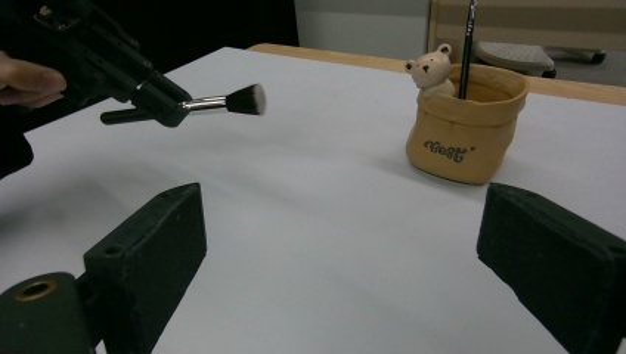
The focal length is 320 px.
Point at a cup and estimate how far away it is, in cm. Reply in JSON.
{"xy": [459, 140], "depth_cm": 24.4}
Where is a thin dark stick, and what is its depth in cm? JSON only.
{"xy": [464, 62], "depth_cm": 26.5}
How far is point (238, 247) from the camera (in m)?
0.25
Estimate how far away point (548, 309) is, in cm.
7.4
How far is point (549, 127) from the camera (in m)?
0.32
